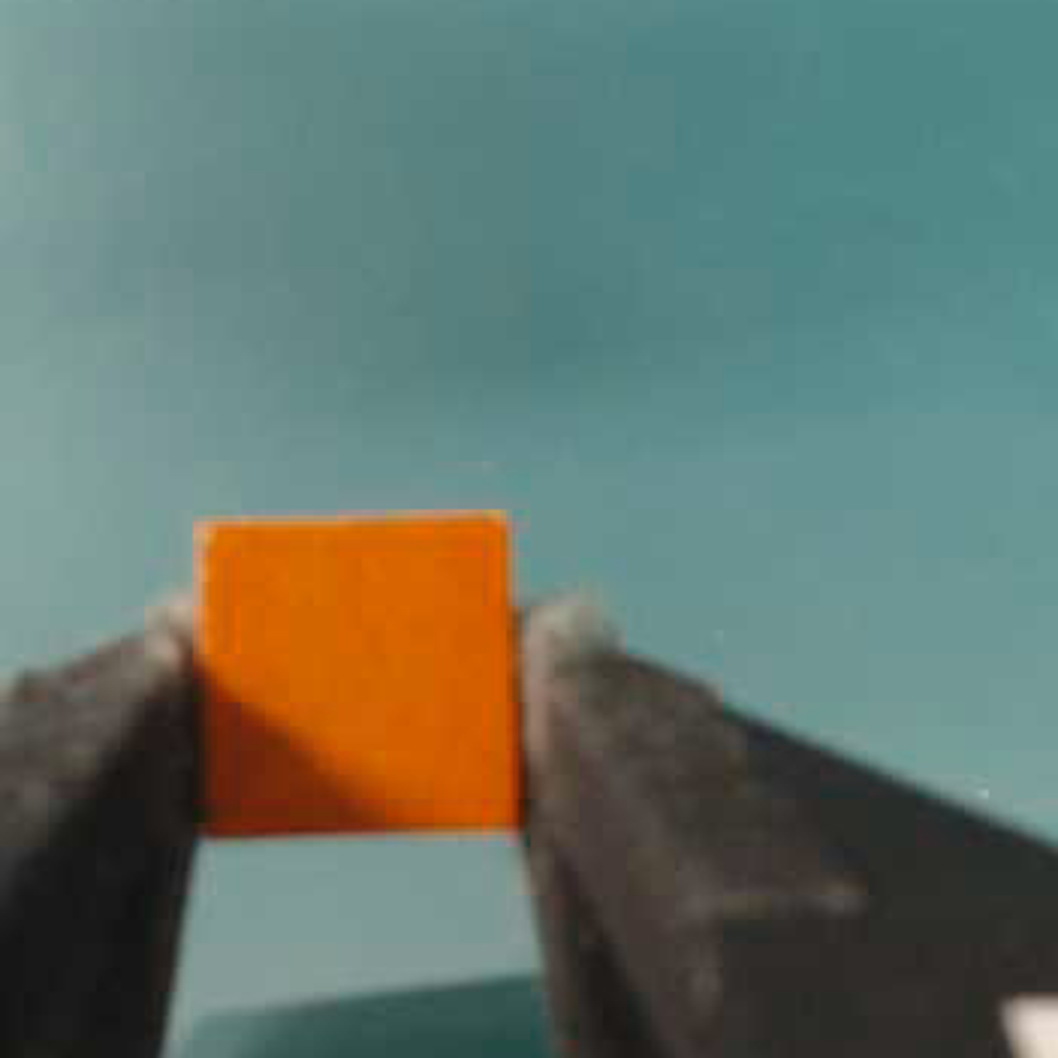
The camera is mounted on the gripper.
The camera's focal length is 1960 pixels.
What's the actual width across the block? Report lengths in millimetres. It's about 24 millimeters across.
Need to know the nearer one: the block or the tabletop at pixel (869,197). The block is nearer.
